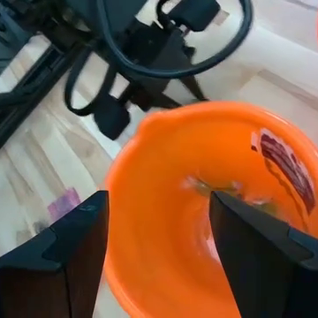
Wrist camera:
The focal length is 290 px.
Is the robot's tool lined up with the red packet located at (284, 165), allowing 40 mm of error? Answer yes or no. No.
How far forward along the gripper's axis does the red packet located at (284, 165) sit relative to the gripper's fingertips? 9.8 cm.
